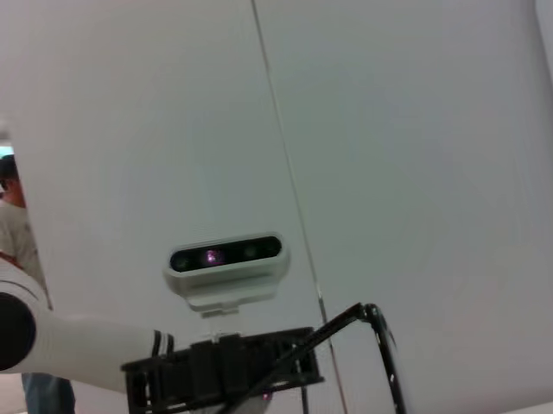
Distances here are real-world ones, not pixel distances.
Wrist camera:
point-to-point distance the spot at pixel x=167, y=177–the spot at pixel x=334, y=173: 251 mm
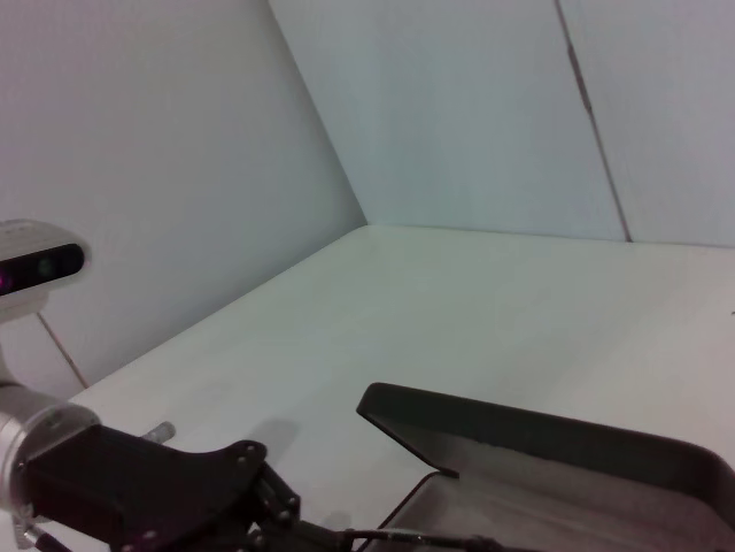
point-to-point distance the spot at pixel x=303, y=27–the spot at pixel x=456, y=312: 389 mm
